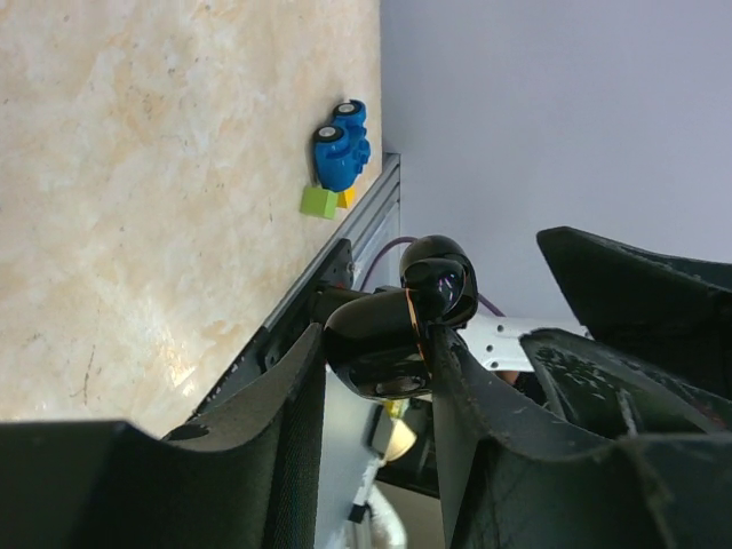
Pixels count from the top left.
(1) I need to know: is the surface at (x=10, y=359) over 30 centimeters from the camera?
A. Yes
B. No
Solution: B
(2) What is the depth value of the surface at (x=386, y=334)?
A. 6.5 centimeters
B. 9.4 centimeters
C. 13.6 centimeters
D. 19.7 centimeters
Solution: C
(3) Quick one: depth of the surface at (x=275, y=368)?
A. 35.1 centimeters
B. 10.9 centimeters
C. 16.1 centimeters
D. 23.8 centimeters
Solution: B
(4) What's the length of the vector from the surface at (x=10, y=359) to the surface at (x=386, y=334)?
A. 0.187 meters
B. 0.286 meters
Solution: A
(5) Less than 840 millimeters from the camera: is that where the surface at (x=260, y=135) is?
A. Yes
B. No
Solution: A
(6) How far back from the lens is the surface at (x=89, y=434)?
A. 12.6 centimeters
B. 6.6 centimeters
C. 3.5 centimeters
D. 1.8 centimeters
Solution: C
